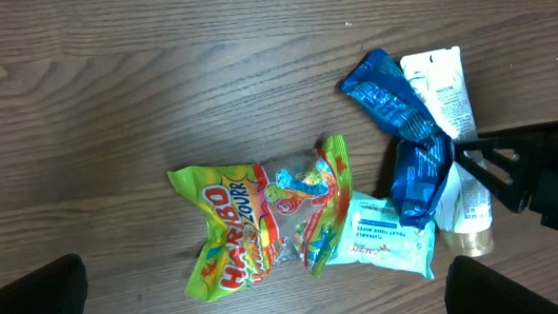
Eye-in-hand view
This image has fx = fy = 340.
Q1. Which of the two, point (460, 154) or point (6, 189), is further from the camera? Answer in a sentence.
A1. Between point (460, 154) and point (6, 189), the one lying at greater depth is point (460, 154).

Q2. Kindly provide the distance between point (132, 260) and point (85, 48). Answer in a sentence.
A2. The straight-line distance between point (132, 260) and point (85, 48) is 7.8in.

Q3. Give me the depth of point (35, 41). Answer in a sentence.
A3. The distance from the camera to point (35, 41) is 10.9in.

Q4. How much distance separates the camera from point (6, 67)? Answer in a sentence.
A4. From the lens, point (6, 67) is about 10.8in away.

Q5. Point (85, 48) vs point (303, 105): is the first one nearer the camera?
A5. yes

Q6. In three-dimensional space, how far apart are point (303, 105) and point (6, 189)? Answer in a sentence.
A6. From point (303, 105) to point (6, 189) it is 11.1in.

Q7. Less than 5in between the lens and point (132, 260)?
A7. no

